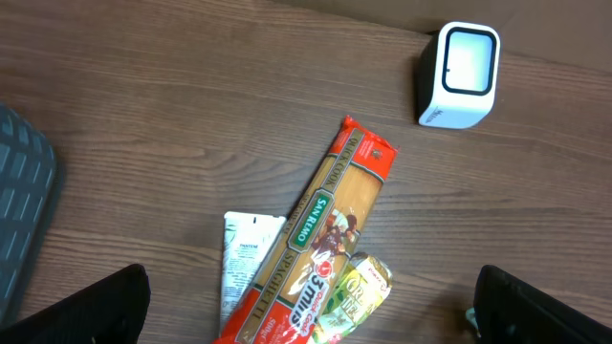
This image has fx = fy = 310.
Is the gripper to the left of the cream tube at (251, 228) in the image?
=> nope
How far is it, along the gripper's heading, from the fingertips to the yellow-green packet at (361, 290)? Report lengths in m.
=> around 0.178 m
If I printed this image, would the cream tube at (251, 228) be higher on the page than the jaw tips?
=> yep
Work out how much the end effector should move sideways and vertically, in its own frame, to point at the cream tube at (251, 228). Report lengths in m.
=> left by 0.067 m; down by 0.152 m
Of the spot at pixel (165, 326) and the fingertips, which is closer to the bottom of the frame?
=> the spot at pixel (165, 326)
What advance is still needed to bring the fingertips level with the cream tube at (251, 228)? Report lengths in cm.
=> around 23.3 cm
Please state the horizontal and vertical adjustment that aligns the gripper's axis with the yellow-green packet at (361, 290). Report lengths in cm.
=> right by 6.0 cm; down by 19.5 cm
